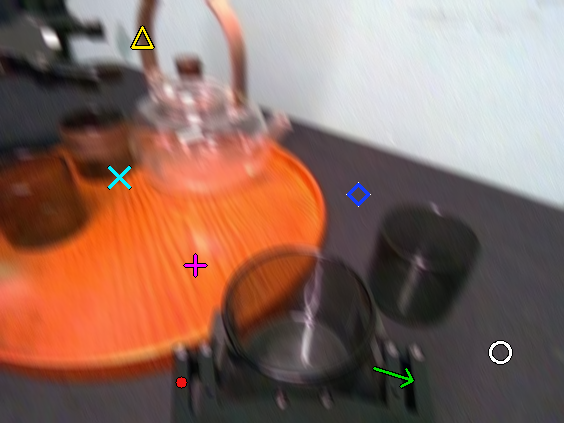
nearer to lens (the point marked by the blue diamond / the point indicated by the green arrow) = the point indicated by the green arrow
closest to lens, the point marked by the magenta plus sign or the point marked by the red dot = the point marked by the red dot
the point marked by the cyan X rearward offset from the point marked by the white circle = 6.1 inches
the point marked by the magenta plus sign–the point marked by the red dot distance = 5.6 inches
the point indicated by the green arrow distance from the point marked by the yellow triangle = 14.5 inches
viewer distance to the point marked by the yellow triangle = 13.3 inches
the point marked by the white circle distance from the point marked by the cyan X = 15.1 inches
